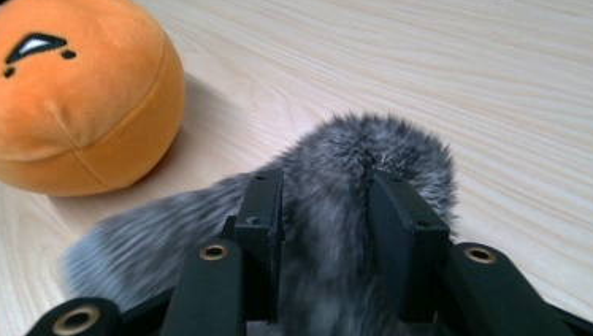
Along the viewing direction, how far away is the grey furry cloth at (329, 243) (cm)? Answer: 8.7 centimetres
How far apart are the surface at (336, 113) and the grey furry cloth at (329, 243) in real space, point to point (cm)? Answer: 17.2 centimetres
What's the distance between the surface at (154, 92) and the surface at (270, 268) (cm)? Answer: 15.8 centimetres
